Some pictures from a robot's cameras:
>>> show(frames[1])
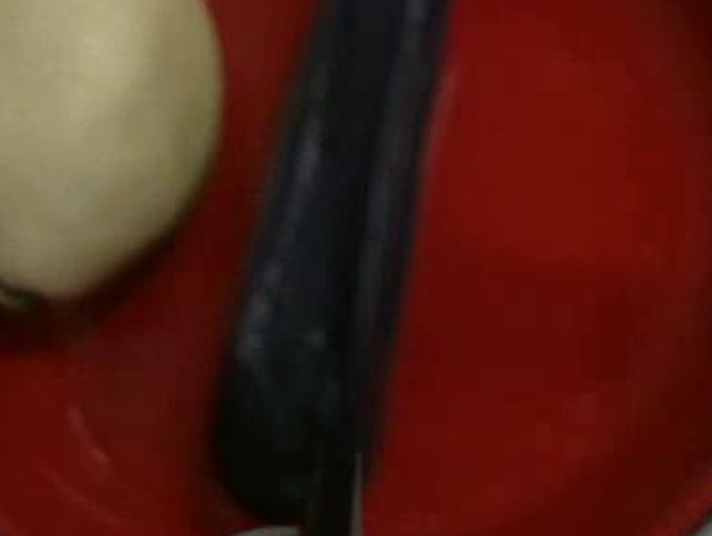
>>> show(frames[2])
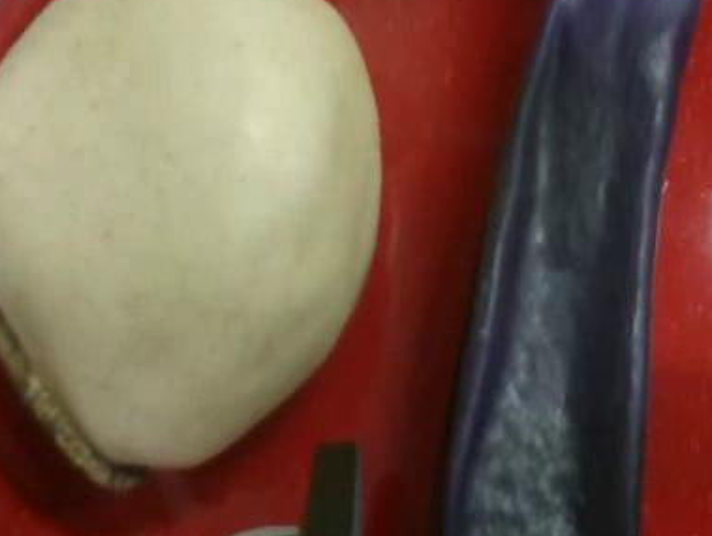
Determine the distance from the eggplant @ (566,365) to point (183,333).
6.4 centimetres
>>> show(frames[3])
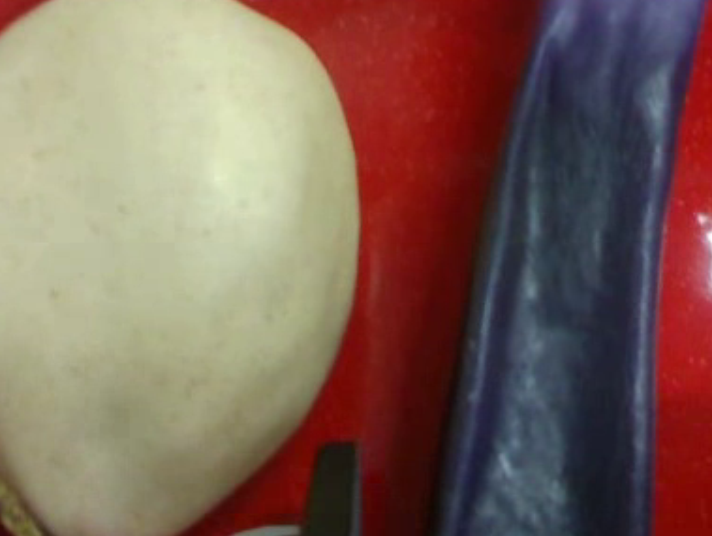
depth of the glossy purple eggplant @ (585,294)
18.2 centimetres
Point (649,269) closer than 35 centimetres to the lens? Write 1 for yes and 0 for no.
1
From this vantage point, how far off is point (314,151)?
18.4 centimetres
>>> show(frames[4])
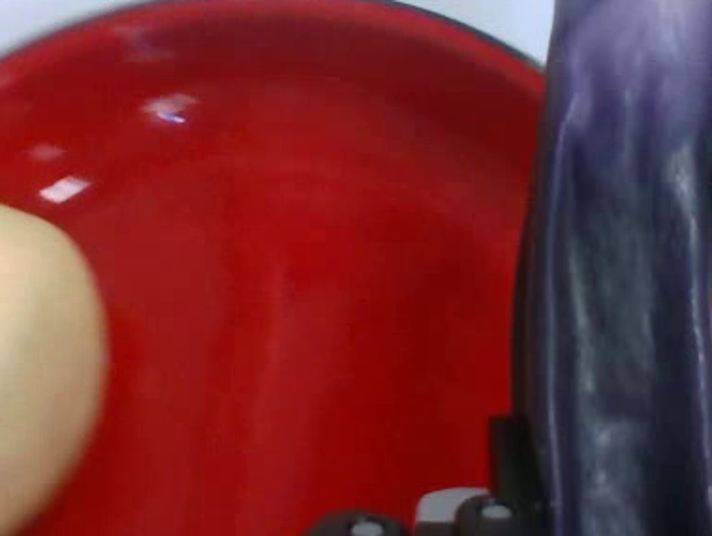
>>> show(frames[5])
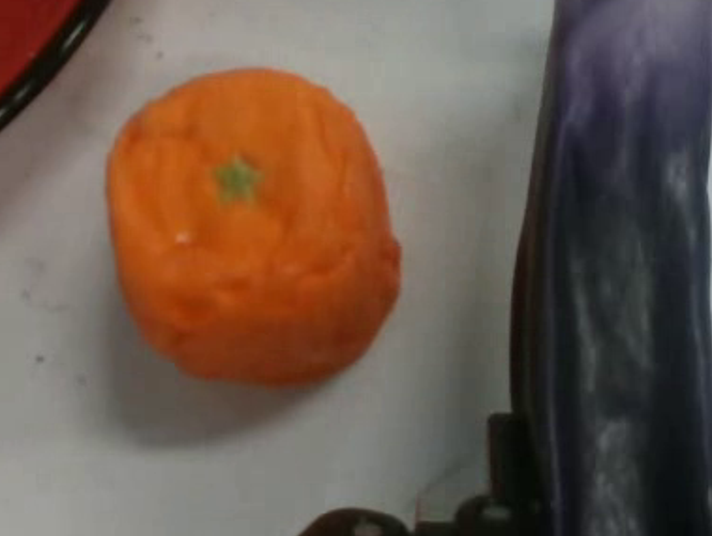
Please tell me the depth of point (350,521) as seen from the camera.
13.9 centimetres
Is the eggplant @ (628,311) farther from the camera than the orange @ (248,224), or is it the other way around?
the orange
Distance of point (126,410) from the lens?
25.5 centimetres
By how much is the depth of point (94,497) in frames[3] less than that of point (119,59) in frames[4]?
13.3 centimetres
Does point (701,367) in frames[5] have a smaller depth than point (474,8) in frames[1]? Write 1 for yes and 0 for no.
1
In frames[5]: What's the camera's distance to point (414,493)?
24.2 centimetres
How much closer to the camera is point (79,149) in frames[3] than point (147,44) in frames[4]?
13.8 centimetres
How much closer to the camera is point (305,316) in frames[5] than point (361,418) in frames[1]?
5.6 centimetres
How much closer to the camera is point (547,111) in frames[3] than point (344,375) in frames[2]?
4.0 centimetres
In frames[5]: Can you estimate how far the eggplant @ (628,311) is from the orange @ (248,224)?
7.4 centimetres
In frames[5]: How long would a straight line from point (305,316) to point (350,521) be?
7.5 centimetres
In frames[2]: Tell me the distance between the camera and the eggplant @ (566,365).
19.1 centimetres
